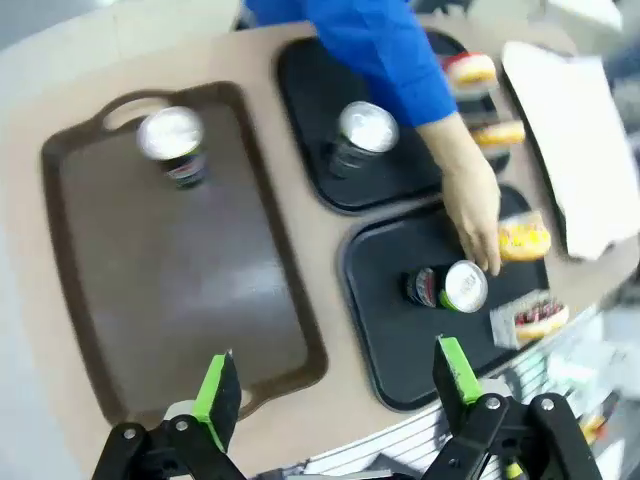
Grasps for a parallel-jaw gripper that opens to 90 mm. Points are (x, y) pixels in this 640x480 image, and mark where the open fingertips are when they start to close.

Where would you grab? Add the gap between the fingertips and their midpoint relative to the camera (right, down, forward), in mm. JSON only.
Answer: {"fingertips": [[142, 160], [207, 129]], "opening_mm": 73, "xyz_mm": [-144, -100, 331]}

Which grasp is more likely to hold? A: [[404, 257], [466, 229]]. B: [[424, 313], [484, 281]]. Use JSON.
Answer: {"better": "B", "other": "misses"}

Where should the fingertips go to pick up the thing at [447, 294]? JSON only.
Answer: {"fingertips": [[450, 318], [452, 254]]}

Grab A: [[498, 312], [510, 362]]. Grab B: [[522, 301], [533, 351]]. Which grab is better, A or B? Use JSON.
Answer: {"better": "B", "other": "misses"}

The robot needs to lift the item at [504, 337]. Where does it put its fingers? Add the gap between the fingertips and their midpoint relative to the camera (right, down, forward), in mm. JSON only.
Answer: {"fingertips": [[540, 289], [551, 338]], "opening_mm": 80, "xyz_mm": [329, 101, 449]}

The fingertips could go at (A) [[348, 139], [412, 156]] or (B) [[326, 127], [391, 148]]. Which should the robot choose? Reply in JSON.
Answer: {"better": "B", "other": "finger_hits_object"}

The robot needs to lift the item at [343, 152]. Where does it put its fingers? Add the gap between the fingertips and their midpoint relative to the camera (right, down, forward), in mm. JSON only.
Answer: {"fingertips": [[333, 114], [386, 160]], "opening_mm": 76, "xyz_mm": [43, -116, 377]}

